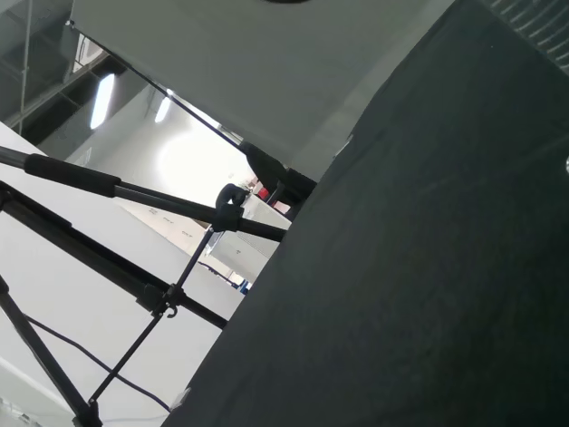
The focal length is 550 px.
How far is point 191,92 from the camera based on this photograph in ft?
7.662

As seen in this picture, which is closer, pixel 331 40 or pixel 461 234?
pixel 461 234

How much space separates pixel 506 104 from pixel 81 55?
7337 mm

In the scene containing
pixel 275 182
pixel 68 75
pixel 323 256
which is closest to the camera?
pixel 323 256

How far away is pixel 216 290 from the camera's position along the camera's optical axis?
290.6 centimetres

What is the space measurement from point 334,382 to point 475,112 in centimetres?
16.5

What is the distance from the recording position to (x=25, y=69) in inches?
243.15

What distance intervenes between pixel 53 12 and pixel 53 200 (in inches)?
176.11

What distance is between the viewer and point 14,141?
2.418m

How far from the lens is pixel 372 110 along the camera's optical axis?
2.490 ft

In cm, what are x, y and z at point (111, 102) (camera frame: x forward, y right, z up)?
(732.4, -226.1, 145.2)

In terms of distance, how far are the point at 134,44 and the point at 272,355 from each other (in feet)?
6.900

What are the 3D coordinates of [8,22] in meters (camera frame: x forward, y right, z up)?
(5.561, -2.734, 1.900)

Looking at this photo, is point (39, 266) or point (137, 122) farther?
point (137, 122)

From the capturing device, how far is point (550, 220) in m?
0.154

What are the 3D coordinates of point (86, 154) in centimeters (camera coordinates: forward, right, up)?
(689.2, -244.0, 72.8)

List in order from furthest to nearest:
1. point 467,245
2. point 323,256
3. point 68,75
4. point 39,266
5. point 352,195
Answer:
point 68,75 > point 39,266 > point 352,195 > point 323,256 > point 467,245

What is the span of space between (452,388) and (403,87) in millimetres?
537

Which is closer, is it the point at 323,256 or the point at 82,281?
the point at 323,256

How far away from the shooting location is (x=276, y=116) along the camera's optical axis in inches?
90.01

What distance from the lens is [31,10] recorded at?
5727mm

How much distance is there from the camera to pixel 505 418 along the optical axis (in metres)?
0.118

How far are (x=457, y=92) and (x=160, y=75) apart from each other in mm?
2097
